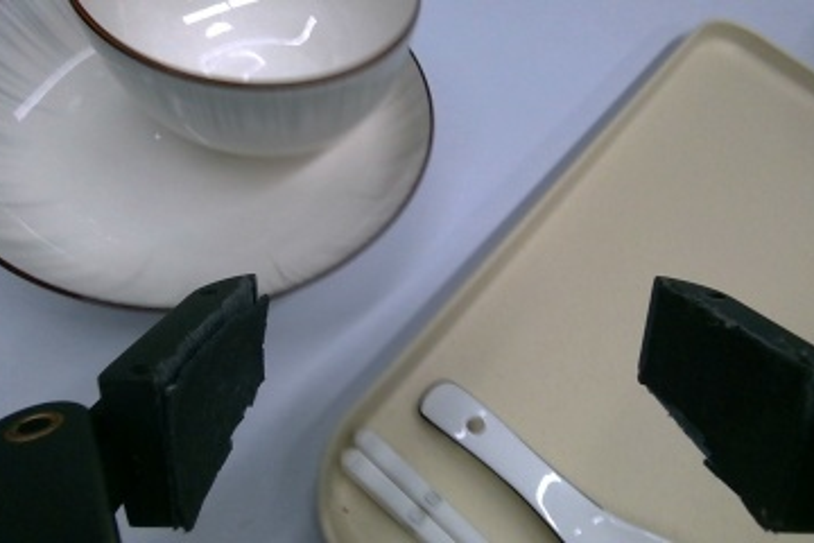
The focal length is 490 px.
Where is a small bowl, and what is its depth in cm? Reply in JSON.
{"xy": [258, 96], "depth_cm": 14.2}
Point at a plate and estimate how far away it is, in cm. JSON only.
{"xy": [125, 216], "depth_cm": 18.7}
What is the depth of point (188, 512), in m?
0.067
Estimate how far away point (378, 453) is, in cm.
17.2
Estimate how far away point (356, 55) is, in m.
0.233
